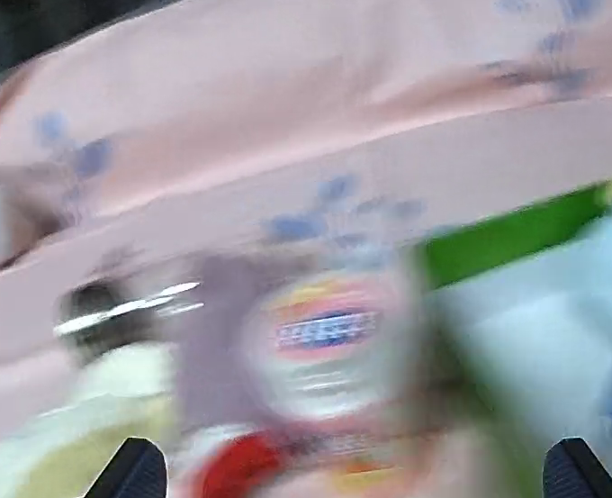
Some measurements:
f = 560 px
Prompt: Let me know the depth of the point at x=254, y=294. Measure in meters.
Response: about 0.327 meters

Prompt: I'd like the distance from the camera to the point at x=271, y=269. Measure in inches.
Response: about 13.2 inches

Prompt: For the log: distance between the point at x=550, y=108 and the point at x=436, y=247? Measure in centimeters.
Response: about 34.0 centimeters

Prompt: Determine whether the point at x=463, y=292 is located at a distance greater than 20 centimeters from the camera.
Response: yes

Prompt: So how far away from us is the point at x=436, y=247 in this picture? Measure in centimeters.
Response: about 28.5 centimeters

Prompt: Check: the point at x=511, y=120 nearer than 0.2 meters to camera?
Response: no

